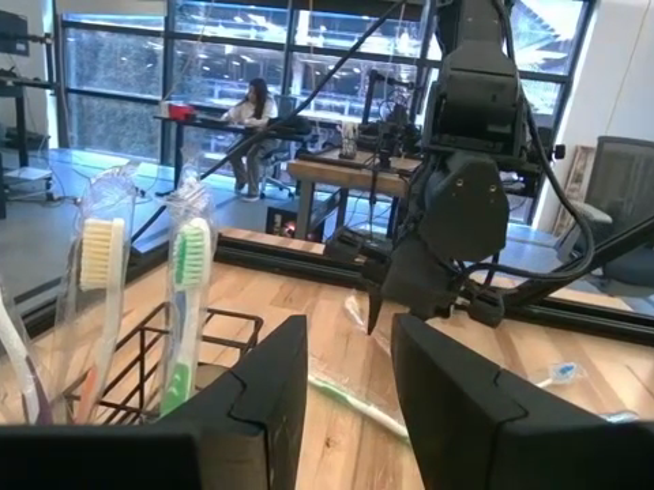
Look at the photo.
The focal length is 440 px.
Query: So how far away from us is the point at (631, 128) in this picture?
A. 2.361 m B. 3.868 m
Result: B
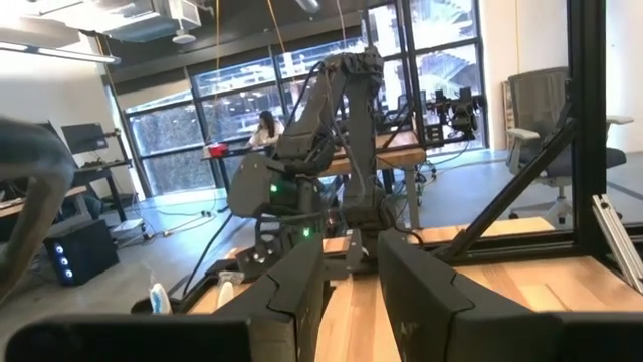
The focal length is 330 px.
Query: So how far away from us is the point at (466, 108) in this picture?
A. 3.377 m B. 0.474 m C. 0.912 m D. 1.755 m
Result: D
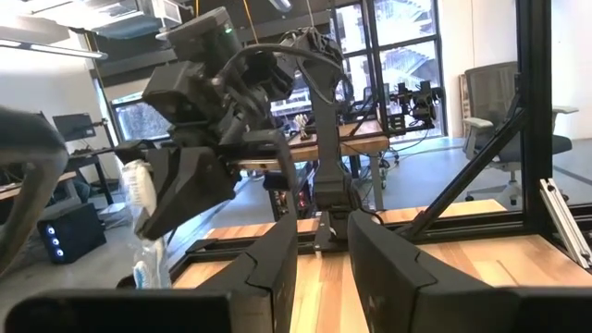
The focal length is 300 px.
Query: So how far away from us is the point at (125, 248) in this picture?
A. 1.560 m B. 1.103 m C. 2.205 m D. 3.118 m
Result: D
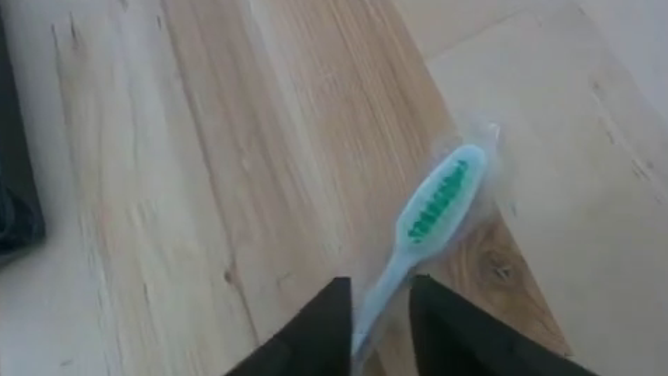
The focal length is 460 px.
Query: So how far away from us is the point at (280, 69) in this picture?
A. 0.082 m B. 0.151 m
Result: B
